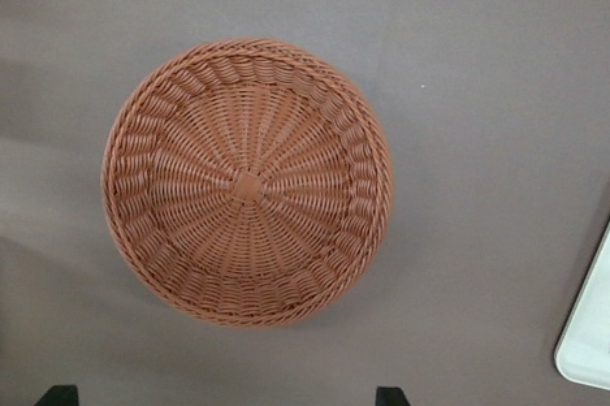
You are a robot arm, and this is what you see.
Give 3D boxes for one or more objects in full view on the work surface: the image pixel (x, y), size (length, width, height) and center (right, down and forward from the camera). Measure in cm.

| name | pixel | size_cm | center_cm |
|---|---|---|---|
| round wicker basket | [246, 182] | [28.3, 28.2, 5.8] | [-6.0, -1.6, 53.2] |

